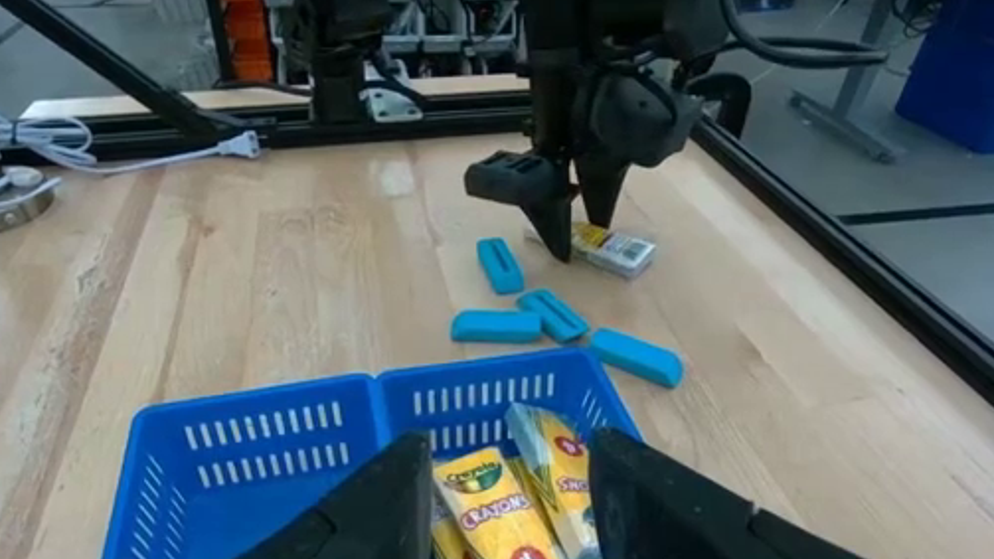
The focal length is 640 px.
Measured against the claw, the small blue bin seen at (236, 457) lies left.
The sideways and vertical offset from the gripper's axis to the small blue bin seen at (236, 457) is 11.8cm to the left and 11.2cm down.
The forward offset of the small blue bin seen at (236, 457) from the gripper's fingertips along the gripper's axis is 18.6cm.
